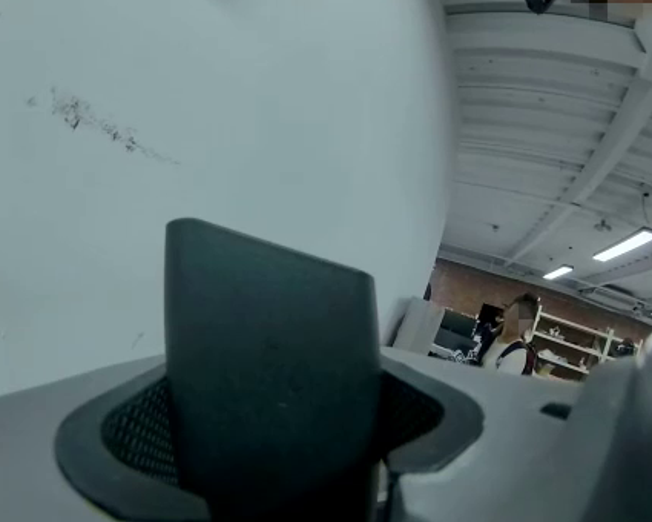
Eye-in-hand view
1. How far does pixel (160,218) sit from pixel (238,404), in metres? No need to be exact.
Best guess: 0.15 m.
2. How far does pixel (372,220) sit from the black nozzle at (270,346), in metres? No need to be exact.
Best guess: 0.45 m.
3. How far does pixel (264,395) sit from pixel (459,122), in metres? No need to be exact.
Best guess: 2.46 m.
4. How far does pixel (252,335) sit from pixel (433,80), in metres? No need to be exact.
Best guess: 1.13 m.
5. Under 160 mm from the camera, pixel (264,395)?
Yep
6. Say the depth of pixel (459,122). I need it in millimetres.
Roughly 1788 mm from the viewpoint.
